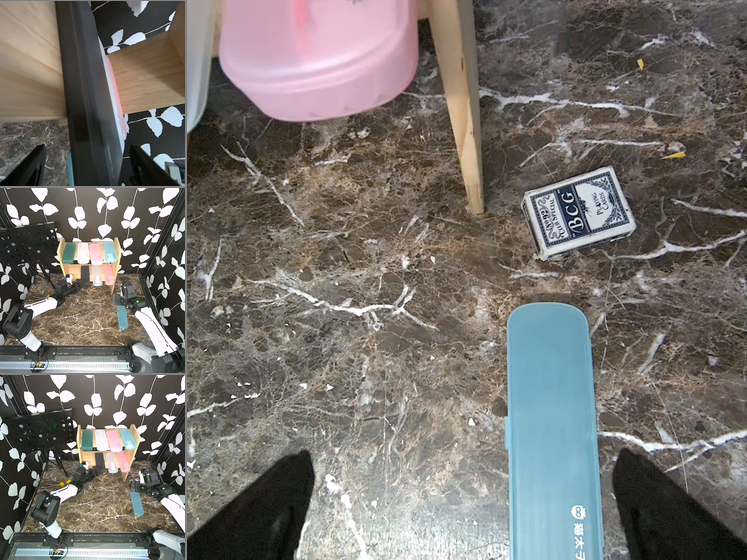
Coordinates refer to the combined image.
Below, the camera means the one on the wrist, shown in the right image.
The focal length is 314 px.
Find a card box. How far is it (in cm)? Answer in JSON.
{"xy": [578, 210], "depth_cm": 30.6}
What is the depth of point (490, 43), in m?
0.38
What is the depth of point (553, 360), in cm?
28.5
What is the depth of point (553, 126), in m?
0.35
